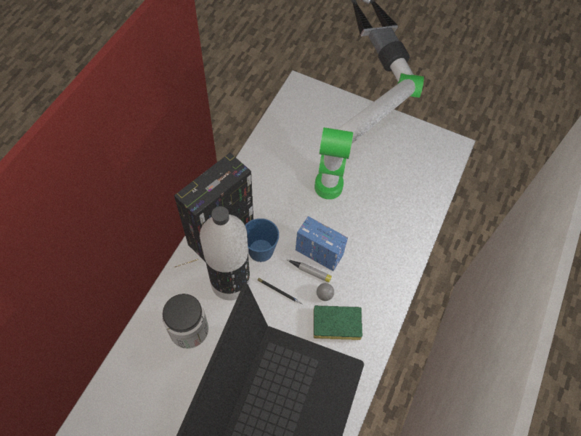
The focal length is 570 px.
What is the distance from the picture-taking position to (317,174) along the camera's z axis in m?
1.387

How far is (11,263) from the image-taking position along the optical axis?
1278 mm

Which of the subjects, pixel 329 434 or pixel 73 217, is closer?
pixel 329 434

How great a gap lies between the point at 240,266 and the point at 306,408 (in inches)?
12.33

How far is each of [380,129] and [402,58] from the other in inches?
7.33

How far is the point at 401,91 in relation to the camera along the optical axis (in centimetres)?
134.4

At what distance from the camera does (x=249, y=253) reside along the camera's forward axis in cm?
127.4

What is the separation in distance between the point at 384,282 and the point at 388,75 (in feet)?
5.366

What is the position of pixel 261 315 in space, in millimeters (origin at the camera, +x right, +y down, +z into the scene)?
(-59, 198, 1168)

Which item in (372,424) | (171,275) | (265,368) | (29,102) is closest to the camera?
(265,368)

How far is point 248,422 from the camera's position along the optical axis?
1.122 m

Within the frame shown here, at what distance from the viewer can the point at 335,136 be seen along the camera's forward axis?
107.4cm

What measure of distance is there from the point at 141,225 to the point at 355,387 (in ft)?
3.136

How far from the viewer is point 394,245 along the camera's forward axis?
4.383 ft

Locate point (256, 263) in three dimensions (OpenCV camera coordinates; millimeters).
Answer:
(-77, 104, 1303)

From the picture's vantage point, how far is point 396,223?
4.480 feet

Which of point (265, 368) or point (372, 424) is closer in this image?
point (265, 368)
